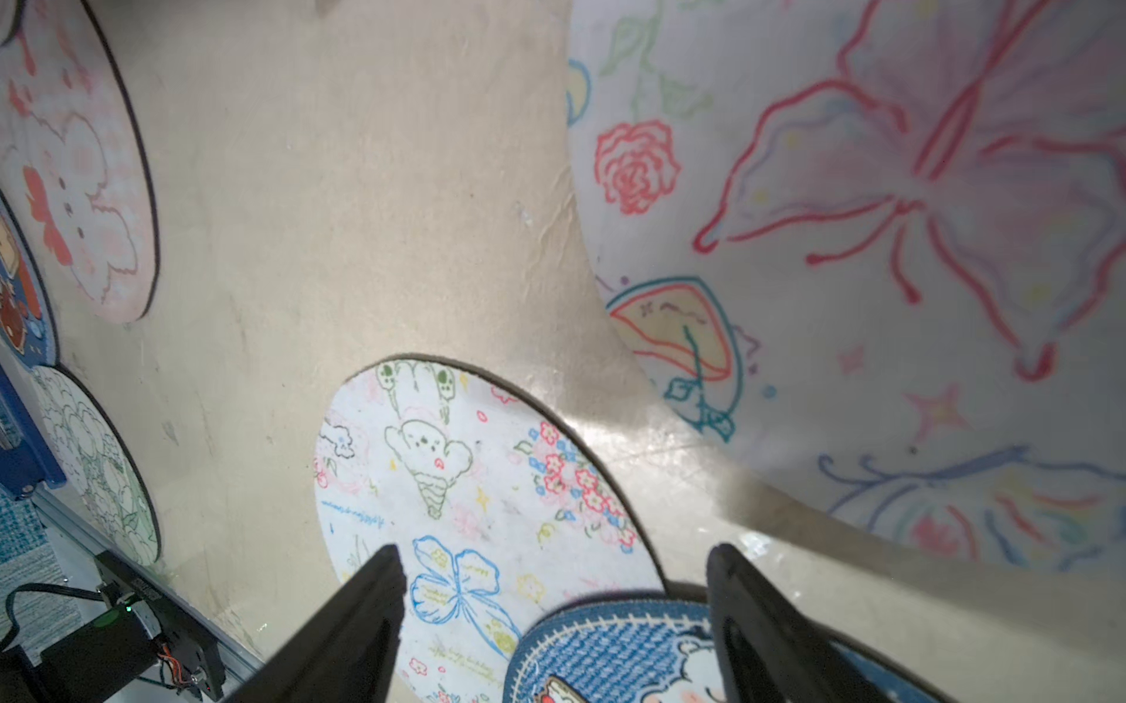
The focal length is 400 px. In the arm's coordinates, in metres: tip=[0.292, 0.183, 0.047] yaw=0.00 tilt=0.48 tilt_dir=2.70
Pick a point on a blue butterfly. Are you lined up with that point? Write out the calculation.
Blue butterfly: pixel (451, 591)
Where the gripper would land: (602, 498)
Error right in the picture ≈ -0.066 m
Error up in the picture ≈ -0.065 m
Picture right, in the arm's axes = (cos(yaw), sin(yaw)) = (cos(0.00), sin(0.00)) = (1.000, 0.000)
Picture up, in the arm's axes = (-sin(yaw), cos(yaw)) = (0.000, 1.000)
Move = error right × picture right + error up × picture up = -0.066 × (1.000, 0.000) + (-0.065) × (0.000, 1.000) = (-0.066, -0.065) m
Goal = tip + move = (0.292, 0.183) + (-0.066, -0.065) = (0.226, 0.118) m
Distance to move = √((-0.066)² + (-0.065)²) = 0.093 m
Lined up (within 0.02 m)? 0.093 ≥ 0.02, so no
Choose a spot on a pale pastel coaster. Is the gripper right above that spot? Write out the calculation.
Pale pastel coaster: pixel (447, 474)
Where the gripper would land: (602, 498)
Error right in the picture ≈ -0.061 m
Error up in the picture ≈ -0.009 m (as if seen from straight overhead; perspective puts the point's pixel above the landing spot)
Picture right, in the arm's axes = (cos(yaw), sin(yaw)) = (cos(0.00), sin(0.00)) = (1.000, 0.000)
Picture up, in the arm's axes = (-sin(yaw), cos(yaw)) = (0.000, 1.000)
Move = error right × picture right + error up × picture up = -0.061 × (1.000, 0.000) + (-0.009) × (0.000, 1.000) = (-0.061, -0.009) m
Goal = tip + move = (0.292, 0.183) + (-0.061, -0.009) = (0.231, 0.174) m
Distance to move = √((-0.061)² + (-0.009)²) = 0.062 m
Lined up (within 0.02 m)? 0.062 ≥ 0.02, so no
